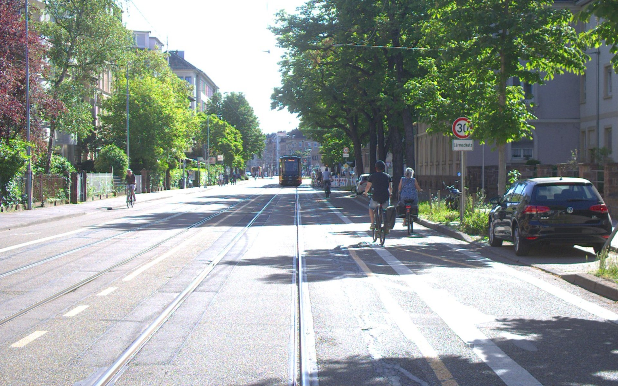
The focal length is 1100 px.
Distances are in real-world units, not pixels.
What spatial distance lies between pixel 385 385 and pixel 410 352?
50.0 inches

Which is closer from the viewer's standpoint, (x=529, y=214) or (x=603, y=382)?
(x=603, y=382)

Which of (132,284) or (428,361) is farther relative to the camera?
(132,284)

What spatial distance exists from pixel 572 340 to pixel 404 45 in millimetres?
38149

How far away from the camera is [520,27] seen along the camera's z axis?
1099 inches

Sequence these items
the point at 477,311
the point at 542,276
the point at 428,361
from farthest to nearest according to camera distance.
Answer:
1. the point at 542,276
2. the point at 477,311
3. the point at 428,361

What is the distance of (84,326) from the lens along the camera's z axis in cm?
1040

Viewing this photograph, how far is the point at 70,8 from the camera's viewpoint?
61.1m

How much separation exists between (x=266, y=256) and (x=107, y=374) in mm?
11404

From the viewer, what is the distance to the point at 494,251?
21595 millimetres

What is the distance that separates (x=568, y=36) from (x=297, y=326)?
1690 centimetres

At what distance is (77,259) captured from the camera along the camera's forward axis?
18.5 meters

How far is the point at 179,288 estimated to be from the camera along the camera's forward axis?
46.2 ft

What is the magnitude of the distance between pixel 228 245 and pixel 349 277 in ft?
22.1

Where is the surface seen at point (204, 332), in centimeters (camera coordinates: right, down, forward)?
(-94, 131, 1012)

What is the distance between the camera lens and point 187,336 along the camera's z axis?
32.7 feet

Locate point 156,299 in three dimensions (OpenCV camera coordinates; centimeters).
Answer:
(-174, 127, 1277)

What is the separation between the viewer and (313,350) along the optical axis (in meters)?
9.05

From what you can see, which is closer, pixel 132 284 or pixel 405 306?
pixel 405 306

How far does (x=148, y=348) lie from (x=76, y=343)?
679mm

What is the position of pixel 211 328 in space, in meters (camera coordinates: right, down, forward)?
(-0.89, 1.30, 10.36)

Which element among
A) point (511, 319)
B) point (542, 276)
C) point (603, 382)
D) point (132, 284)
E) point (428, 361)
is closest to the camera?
point (603, 382)

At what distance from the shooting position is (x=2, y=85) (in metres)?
40.7
